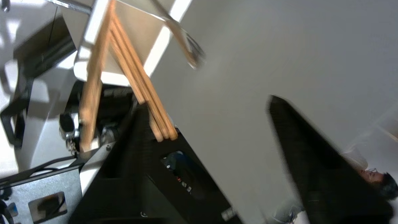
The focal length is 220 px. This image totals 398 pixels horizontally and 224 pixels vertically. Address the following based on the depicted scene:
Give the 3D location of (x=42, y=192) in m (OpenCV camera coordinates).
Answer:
(-0.277, 0.142, 0.375)

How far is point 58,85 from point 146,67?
1.427 ft

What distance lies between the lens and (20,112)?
0.573m

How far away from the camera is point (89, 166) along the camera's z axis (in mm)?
408

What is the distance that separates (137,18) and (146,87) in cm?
7.3

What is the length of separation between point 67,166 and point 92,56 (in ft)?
0.957

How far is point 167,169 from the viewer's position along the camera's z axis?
43.2 centimetres

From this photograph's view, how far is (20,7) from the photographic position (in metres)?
0.607

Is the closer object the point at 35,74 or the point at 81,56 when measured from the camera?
the point at 81,56

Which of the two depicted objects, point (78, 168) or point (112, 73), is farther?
point (78, 168)

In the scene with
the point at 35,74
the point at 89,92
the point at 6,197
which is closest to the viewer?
the point at 89,92

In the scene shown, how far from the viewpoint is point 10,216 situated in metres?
0.349

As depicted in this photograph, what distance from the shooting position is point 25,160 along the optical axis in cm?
65.9

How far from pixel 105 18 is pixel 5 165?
3.554 feet

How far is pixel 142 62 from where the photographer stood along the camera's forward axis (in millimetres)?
238

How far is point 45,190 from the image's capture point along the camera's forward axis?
37.7cm

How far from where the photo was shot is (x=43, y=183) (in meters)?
0.372

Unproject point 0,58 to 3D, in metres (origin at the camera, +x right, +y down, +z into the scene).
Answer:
(-0.620, -0.166, 0.667)

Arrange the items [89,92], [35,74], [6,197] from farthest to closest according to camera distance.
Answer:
[35,74], [6,197], [89,92]

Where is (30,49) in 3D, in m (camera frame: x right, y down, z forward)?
(-0.538, -0.199, 0.683)

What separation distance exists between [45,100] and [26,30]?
25.8 cm

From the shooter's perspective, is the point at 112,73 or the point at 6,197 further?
the point at 6,197

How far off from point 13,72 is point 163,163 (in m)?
0.647
